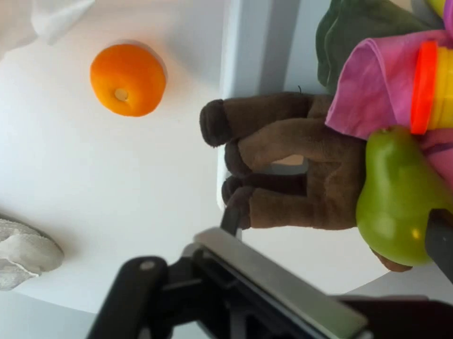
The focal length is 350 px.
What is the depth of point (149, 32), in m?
0.374
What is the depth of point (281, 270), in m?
0.095
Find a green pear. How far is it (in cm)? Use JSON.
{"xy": [406, 189], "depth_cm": 20.7}
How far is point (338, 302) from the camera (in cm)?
8.3
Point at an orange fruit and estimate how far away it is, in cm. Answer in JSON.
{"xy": [127, 69], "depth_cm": 37.0}
